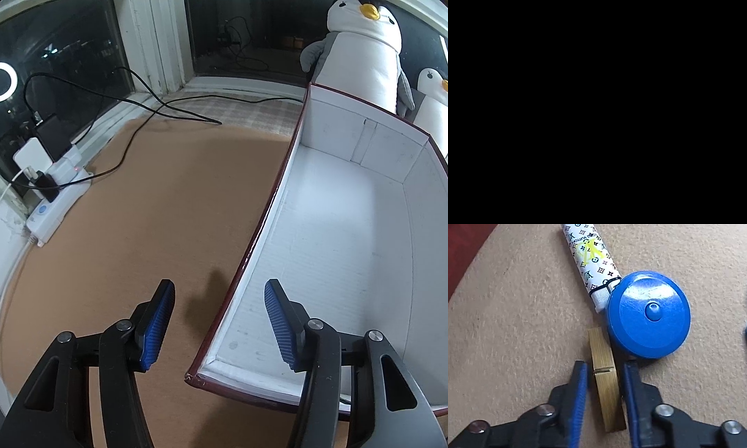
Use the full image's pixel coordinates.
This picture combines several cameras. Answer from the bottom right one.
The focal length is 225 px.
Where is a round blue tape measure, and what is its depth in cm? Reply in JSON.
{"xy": [649, 315], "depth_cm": 12.0}
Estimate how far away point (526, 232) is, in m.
0.172
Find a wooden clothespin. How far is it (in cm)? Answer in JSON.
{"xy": [605, 384], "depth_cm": 11.6}
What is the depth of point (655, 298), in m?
0.122
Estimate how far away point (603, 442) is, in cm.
11.4
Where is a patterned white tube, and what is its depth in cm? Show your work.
Location: (590, 254)
Endpoints: (577, 267), (608, 252)
Apparent span = √((608 − 577)² + (267 − 252)²) = 34 px
Real span ≈ 2.3 cm
Distance from the camera = focal length × real span ÷ apparent span = 225 × 2.3 ÷ 34 = 15.2 cm
